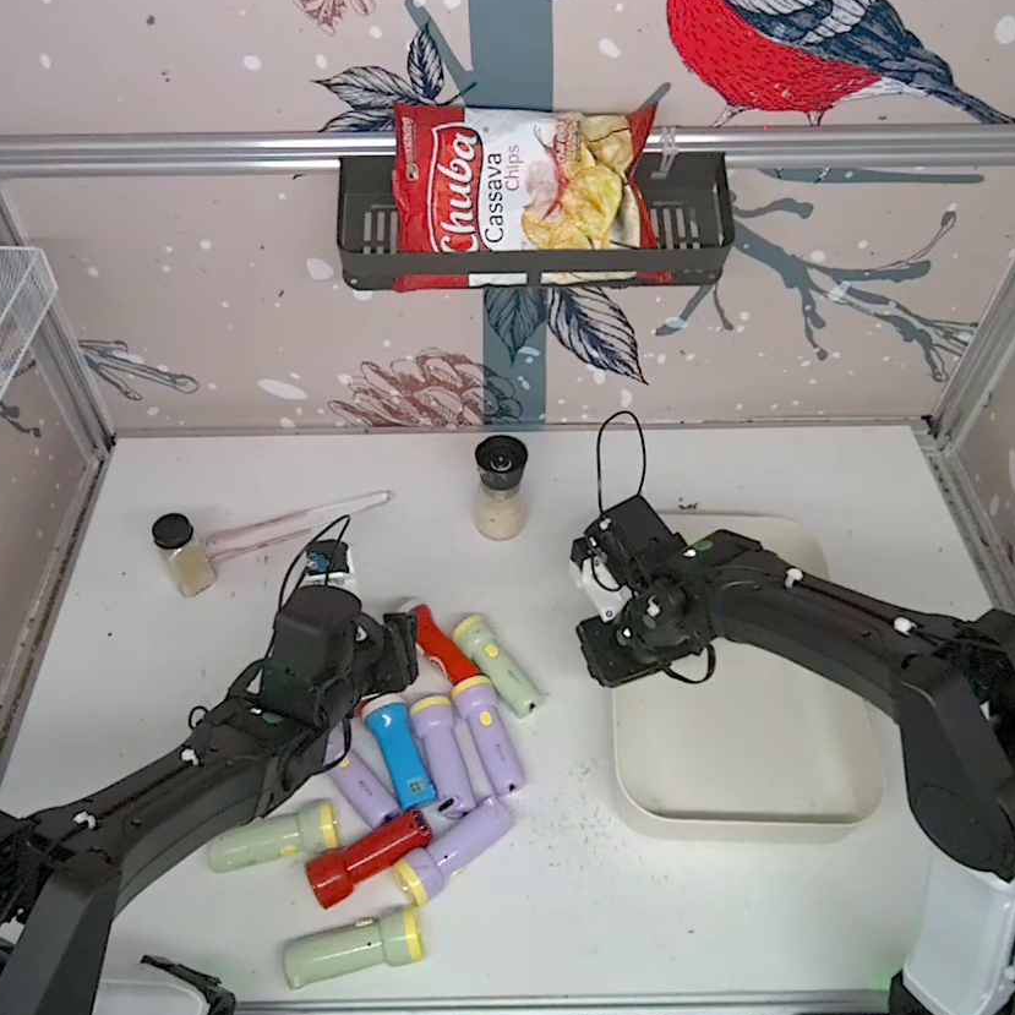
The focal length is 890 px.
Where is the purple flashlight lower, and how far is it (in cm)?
(456, 845), 83.9 cm
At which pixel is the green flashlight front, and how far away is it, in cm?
(397, 934), 78.1 cm
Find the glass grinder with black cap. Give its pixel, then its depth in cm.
(501, 511), 108.4 cm
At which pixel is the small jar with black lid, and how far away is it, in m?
(191, 563), 1.019 m
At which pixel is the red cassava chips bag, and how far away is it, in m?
(467, 176), 0.884 m
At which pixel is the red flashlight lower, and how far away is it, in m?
(332, 878), 0.817 m
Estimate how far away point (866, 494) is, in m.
1.17
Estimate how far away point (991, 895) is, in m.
0.55
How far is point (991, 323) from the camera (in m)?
1.14
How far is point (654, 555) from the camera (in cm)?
76.2
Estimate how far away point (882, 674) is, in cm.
54.1
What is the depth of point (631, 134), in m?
0.88
